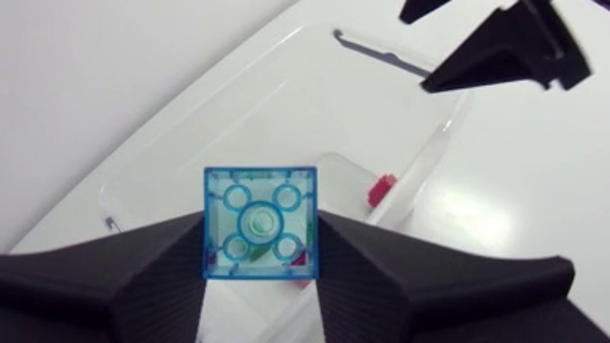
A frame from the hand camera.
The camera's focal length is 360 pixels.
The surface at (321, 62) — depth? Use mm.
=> 374 millimetres
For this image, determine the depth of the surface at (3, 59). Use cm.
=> 32.3 centimetres
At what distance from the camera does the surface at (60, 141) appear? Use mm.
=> 453 millimetres
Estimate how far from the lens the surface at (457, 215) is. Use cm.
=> 39.1 centimetres
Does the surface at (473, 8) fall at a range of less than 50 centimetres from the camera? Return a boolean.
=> false
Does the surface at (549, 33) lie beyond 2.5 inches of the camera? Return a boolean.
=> true
